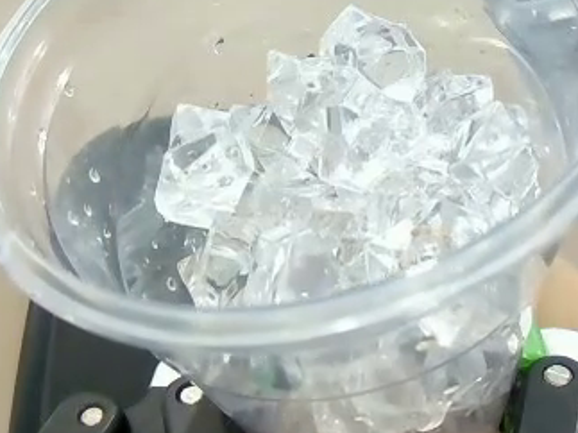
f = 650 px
From the viewpoint of this photo, the spot at pixel column 153, row 408 is 10.9 centimeters away.
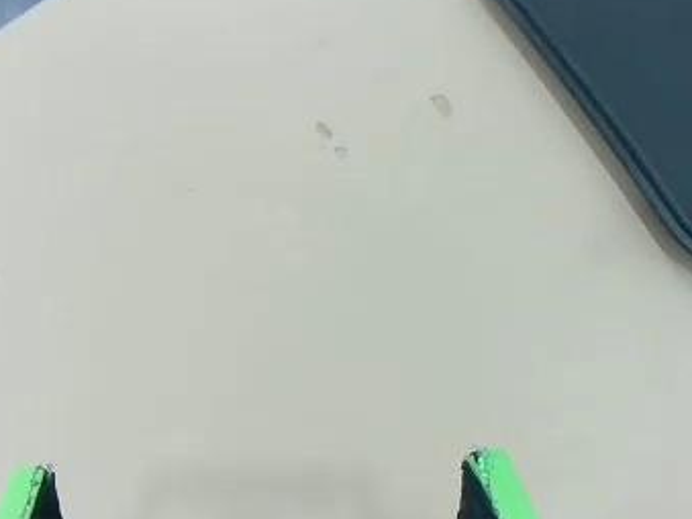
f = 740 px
From the viewpoint of this photo, the spot at pixel column 576, row 154 is 33.3 centimeters away.
